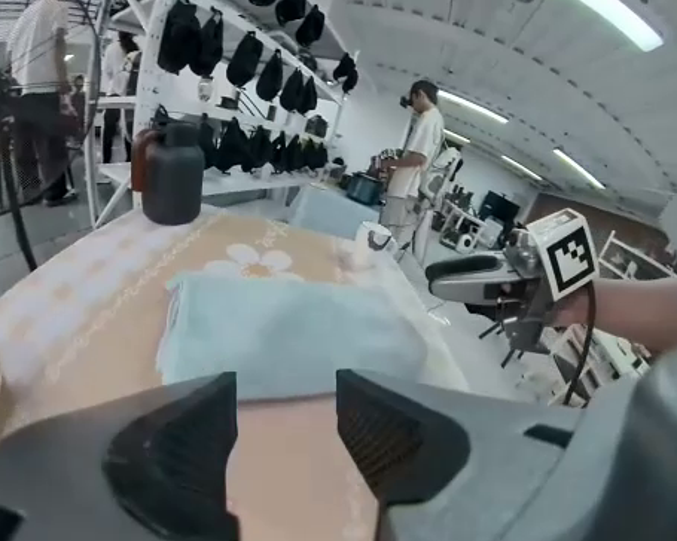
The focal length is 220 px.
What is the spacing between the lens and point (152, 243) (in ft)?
1.050

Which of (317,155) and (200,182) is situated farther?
(317,155)

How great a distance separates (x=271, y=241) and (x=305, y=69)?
1400mm

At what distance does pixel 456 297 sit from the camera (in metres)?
0.264

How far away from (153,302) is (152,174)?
26.8 centimetres

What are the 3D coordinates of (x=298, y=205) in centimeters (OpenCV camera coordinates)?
(-31.3, -52.5, 174.7)

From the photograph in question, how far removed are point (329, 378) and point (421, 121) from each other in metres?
1.707

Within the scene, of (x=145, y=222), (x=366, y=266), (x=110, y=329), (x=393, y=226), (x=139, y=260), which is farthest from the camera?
(x=393, y=226)

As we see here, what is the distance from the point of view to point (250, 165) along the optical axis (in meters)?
1.120

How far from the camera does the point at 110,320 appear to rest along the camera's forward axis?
0.180m

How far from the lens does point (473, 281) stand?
0.247m

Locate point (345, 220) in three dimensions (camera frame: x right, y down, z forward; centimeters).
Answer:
(6.3, -38.3, 172.6)

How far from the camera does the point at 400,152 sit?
151.1 centimetres

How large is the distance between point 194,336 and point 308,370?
13.3cm

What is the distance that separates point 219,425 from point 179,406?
2.8 cm

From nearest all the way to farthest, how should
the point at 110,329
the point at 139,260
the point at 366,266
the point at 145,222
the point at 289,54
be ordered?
the point at 110,329 → the point at 139,260 → the point at 145,222 → the point at 366,266 → the point at 289,54

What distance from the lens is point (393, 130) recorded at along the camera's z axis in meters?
4.780

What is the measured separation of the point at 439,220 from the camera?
5.442 meters

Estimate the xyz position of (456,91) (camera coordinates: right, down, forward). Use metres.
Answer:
(2.386, -3.293, 3.469)

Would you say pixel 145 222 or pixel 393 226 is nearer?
pixel 145 222

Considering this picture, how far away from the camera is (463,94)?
3.456 metres

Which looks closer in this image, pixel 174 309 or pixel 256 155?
pixel 174 309

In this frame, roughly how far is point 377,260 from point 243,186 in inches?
40.80
